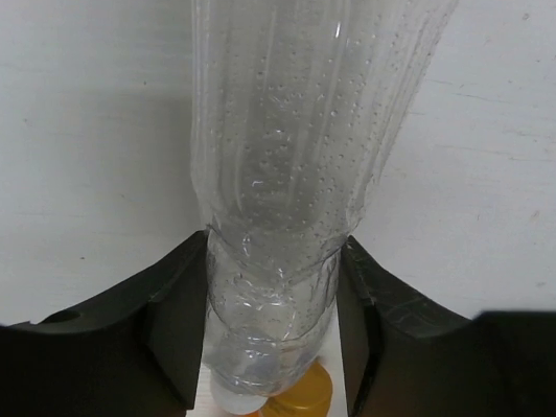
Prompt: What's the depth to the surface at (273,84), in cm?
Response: 12.5 centimeters.

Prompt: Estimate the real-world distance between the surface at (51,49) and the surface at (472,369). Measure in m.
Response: 0.151 meters.

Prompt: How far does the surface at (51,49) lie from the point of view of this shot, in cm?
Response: 13.6 centimeters.

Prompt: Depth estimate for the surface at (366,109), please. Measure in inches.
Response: 5.6 inches.

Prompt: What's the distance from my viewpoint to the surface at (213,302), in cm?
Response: 14.1 centimeters.

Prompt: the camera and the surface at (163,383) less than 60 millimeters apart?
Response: No.

